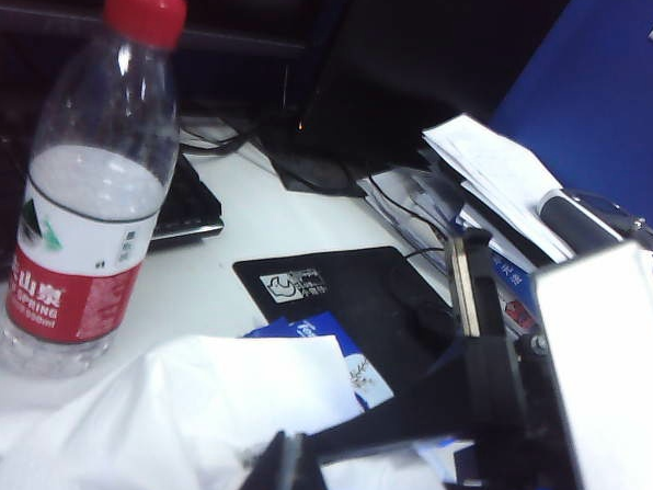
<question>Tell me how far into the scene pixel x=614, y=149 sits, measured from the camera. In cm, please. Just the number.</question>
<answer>67.8</answer>
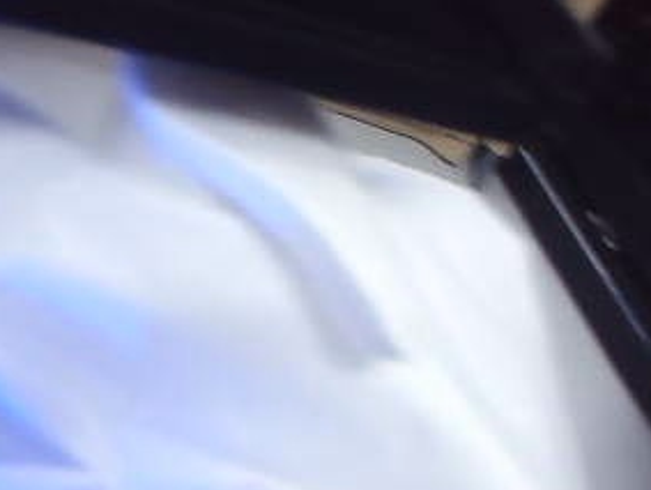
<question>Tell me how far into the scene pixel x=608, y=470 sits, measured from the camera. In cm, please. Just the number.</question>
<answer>32.5</answer>
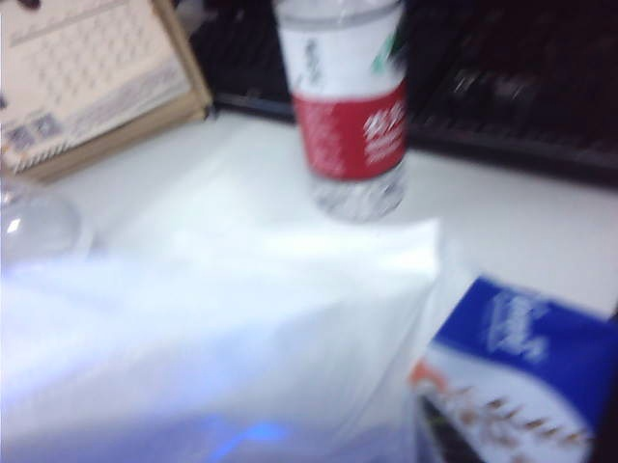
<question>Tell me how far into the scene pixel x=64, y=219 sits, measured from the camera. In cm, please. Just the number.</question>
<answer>20.6</answer>
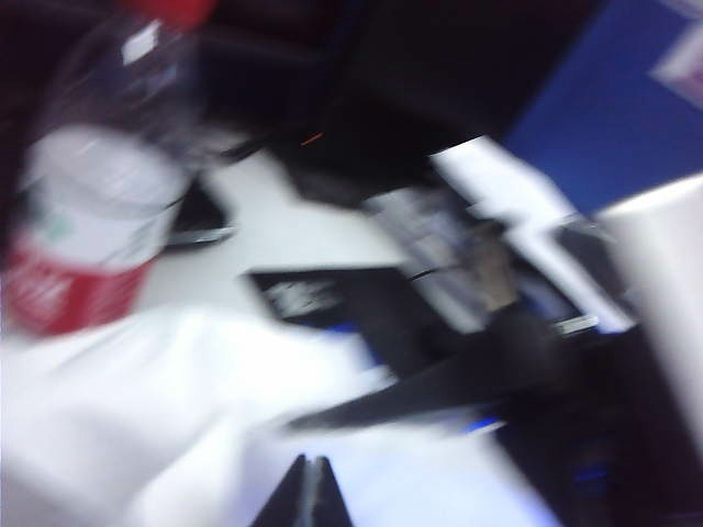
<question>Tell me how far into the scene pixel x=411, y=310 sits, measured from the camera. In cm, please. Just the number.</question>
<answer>53.4</answer>
